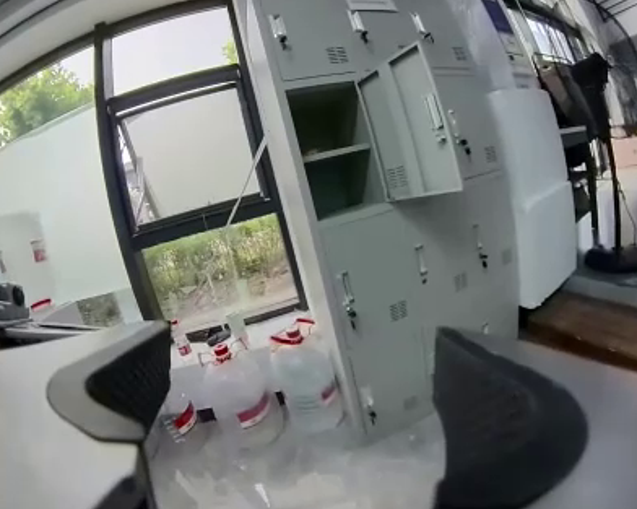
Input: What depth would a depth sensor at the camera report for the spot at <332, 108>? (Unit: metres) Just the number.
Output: 0.95
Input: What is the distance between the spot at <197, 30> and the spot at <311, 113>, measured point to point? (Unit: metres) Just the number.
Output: 1.13
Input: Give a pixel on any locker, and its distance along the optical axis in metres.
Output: <394, 221>, 0.79 m
